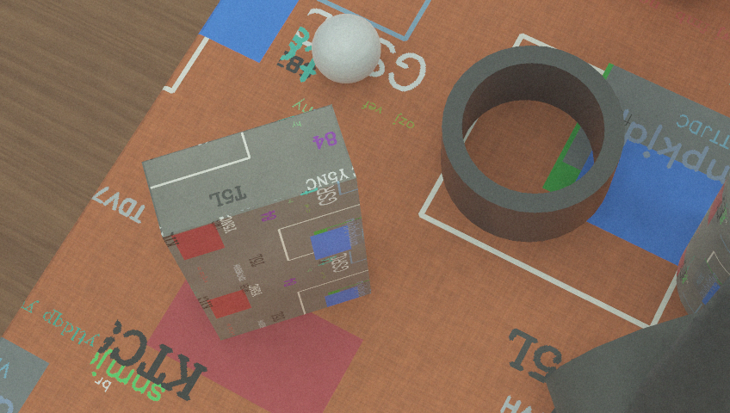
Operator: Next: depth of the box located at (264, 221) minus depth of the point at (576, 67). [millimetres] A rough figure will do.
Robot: -140mm
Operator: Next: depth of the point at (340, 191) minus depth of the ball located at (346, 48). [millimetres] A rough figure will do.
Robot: -166mm
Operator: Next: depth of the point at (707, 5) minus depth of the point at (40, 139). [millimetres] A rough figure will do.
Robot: -1012mm
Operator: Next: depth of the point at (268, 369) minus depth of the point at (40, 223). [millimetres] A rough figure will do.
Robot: -1035mm
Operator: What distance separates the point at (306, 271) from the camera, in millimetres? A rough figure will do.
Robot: 663mm
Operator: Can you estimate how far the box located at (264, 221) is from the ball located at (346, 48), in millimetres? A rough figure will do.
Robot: 190mm
